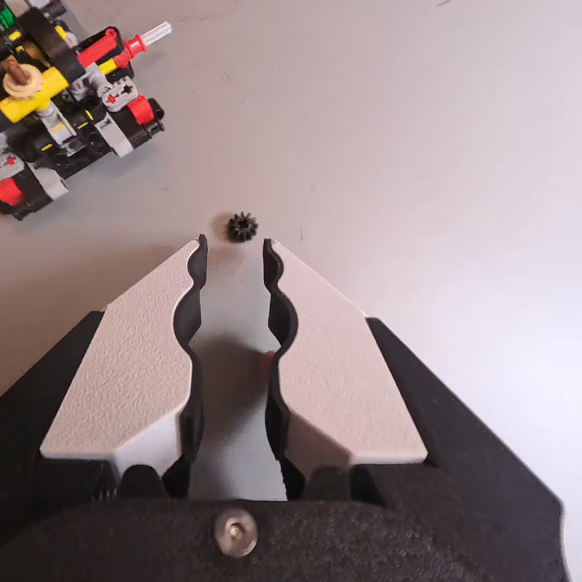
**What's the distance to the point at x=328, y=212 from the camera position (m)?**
~0.173 m

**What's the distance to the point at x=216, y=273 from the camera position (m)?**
~0.160 m

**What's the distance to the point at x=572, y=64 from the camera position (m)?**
~0.205 m

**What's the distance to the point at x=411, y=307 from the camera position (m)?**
~0.171 m

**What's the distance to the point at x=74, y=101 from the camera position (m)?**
~0.131 m

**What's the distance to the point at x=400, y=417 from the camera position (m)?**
~0.074 m

